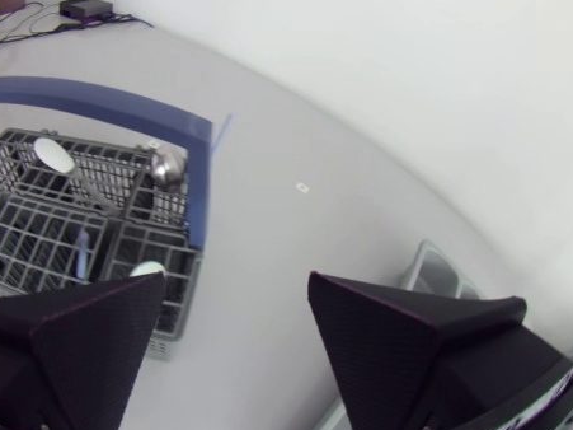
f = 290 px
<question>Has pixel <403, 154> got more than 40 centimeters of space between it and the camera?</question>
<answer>Yes</answer>
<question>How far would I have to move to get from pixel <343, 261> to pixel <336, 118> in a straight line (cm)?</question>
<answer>approx 37.7 centimeters</answer>
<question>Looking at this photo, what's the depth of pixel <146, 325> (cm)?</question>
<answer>Approximately 8.1 centimeters.</answer>
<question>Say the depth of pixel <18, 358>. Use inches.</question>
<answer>Roughly 1.0 inches from the viewpoint.</answer>
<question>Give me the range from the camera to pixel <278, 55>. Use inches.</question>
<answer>23.9 inches.</answer>
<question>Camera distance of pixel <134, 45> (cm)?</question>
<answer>About 58.0 centimeters from the camera.</answer>
